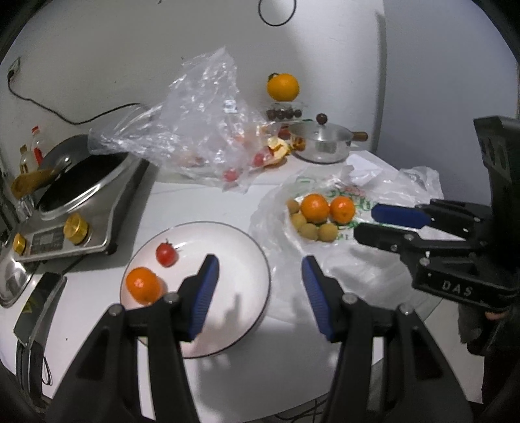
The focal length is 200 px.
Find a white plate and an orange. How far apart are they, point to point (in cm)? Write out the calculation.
White plate: pixel (239, 301), depth ≈ 19.9 cm
Orange: pixel (315, 206), depth ≈ 27.4 cm
Gap in the image plane ≈ 14.5 cm
Depth gap = 27.4 - 19.9 = 7.5 cm
Straight-line distance = √(gap in the image plane² + depth gap²) = √(14.5² + 7.5²) = 16.3 cm
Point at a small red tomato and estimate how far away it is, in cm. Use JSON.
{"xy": [166, 256], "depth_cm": 22.7}
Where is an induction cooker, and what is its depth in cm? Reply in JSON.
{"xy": [100, 203], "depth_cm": 23.7}
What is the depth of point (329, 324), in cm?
6.6
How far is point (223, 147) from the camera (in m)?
0.362
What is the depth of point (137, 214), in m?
0.339
